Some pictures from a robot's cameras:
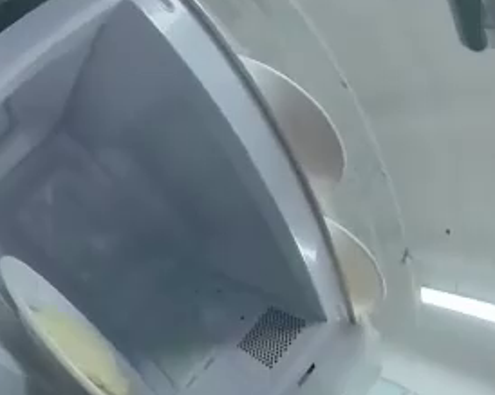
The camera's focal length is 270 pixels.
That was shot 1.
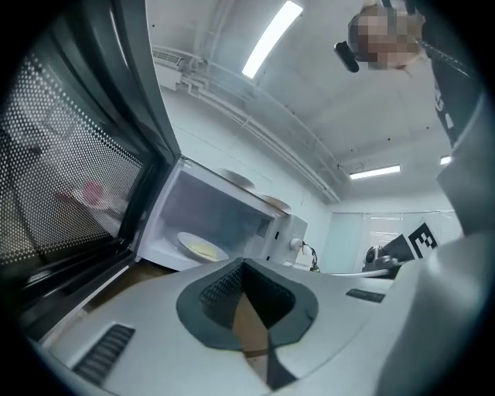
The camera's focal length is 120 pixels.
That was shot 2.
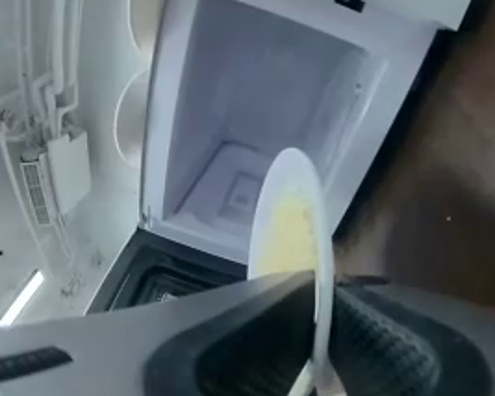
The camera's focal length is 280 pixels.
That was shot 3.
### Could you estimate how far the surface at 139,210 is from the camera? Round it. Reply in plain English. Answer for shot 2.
The camera sees the surface at 139,210 at a depth of 6 inches.

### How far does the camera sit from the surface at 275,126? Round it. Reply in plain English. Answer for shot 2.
Relative to the camera, the surface at 275,126 sits at a depth of 101 inches.

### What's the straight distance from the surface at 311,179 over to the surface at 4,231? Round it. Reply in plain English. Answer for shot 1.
The surface at 311,179 and the surface at 4,231 are 13 inches apart.

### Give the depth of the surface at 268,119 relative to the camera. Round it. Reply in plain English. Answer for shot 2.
The range from the camera to the surface at 268,119 is 98 inches.

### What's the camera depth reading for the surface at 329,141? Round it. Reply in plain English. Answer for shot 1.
The distance between the lens and the surface at 329,141 is 7 inches.

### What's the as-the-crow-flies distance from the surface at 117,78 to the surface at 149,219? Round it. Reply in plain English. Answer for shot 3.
distance from the surface at 117,78 to the surface at 149,219 is roughly 109 inches

